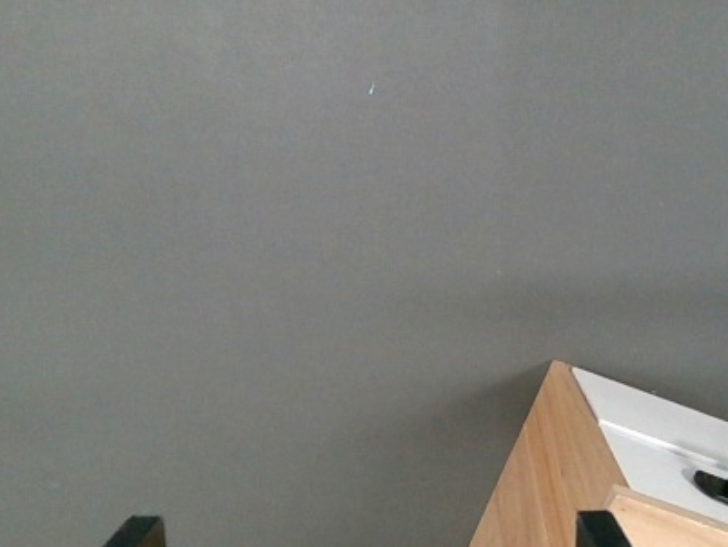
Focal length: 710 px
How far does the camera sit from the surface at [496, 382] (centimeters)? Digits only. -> 56.8
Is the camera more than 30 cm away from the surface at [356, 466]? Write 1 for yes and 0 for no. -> 1
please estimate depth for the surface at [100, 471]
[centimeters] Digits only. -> 62.4
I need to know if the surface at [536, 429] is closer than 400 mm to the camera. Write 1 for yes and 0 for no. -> 0
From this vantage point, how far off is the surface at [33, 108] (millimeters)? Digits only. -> 560
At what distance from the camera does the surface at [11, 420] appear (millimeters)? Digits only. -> 622
